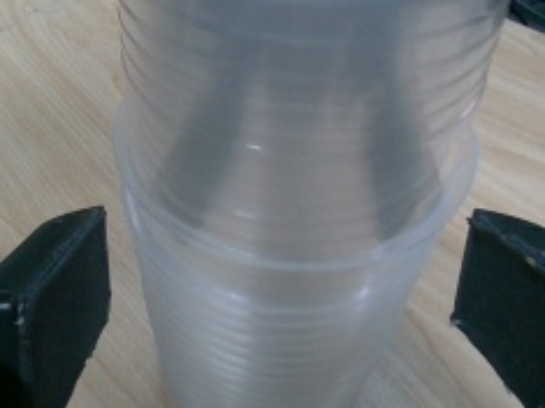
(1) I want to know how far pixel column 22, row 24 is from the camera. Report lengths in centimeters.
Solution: 32.5 cm.
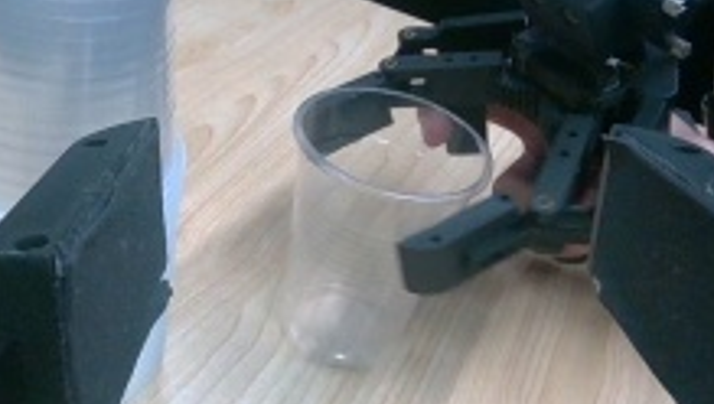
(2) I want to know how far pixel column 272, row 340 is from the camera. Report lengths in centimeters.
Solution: 28.5 cm.
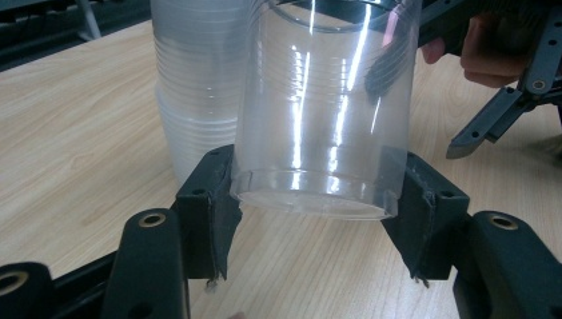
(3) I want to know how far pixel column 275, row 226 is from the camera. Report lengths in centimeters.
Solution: 22.7 cm.
